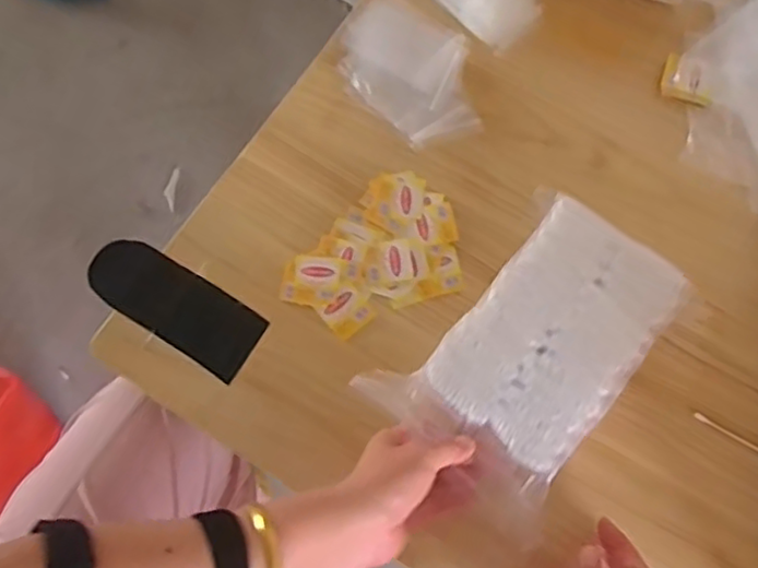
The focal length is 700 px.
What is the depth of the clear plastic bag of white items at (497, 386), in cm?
53.3
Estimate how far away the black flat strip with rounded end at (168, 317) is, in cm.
61.2
